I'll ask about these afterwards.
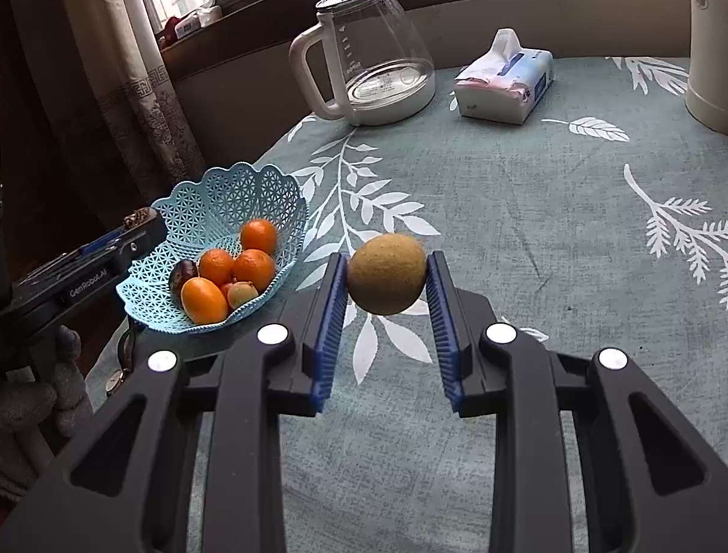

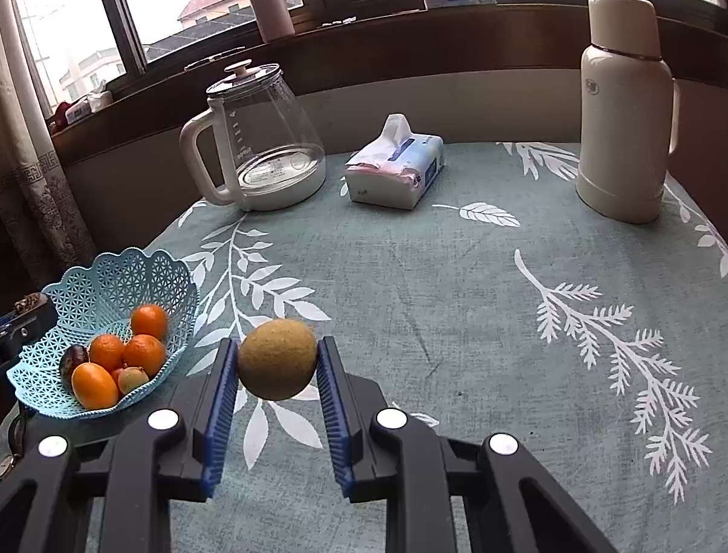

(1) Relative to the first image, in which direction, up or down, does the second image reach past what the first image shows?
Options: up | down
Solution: up
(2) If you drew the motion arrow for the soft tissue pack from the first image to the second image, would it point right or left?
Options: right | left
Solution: left
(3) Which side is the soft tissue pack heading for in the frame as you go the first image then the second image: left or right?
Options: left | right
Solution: left
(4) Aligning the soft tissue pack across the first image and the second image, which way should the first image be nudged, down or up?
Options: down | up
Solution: down
